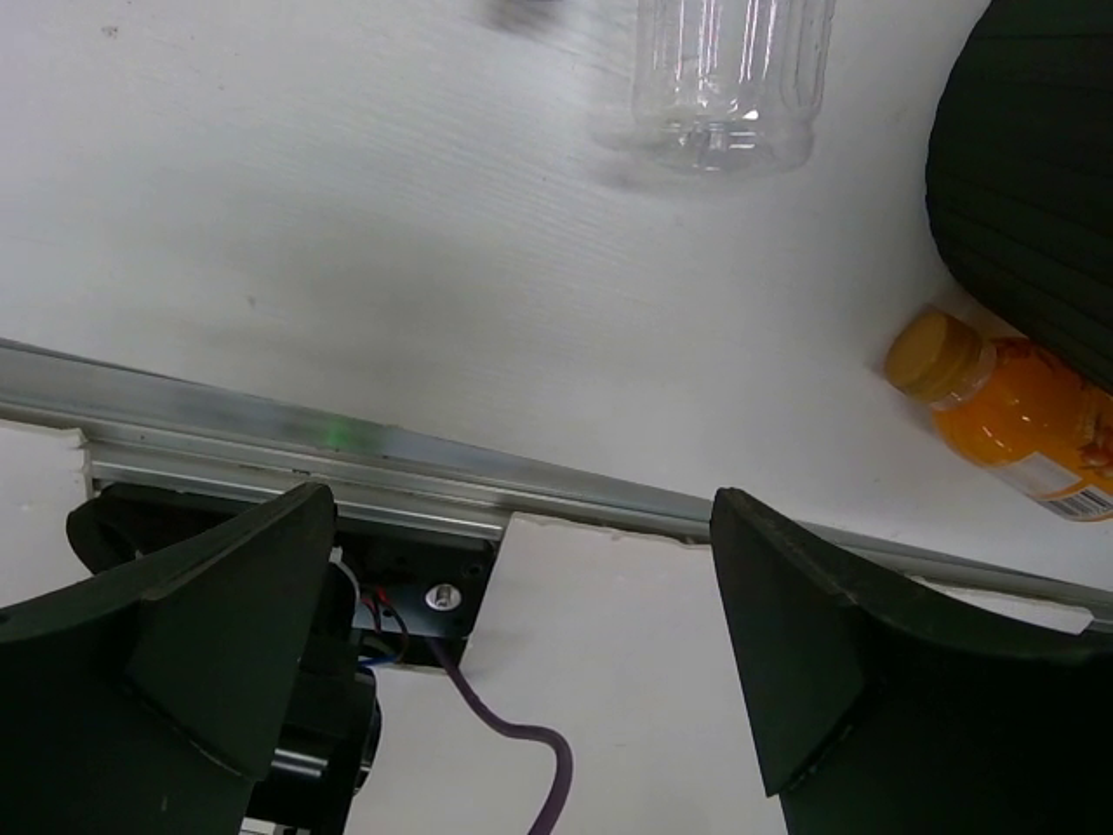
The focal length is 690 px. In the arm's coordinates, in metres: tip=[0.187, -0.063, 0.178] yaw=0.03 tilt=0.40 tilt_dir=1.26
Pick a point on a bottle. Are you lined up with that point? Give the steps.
Bottle: at (727, 73)
Going straight down, the gripper lands at: (480, 274)
Gap right in the image ≈ 0.087 m
Gap up in the image ≈ 0.078 m
Image right, in the arm's axes = (cos(yaw), sin(yaw)) = (cos(0.03), sin(0.03)) = (1.000, 0.030)
Image up, in the arm's axes = (-sin(yaw), cos(yaw)) = (-0.030, 1.000)
Move = gap right · image right + gap up · image up = 0.087 · (1.000, 0.030) + 0.078 · (-0.030, 1.000) = (0.085, 0.081) m
Target = tip + move = (0.187, -0.063) + (0.085, 0.081) = (0.272, 0.018) m
Length of the move = √(0.085² + 0.081²) = 0.117 m
Lined up (within 0.02 m)? 0.117 ≥ 0.02, so no
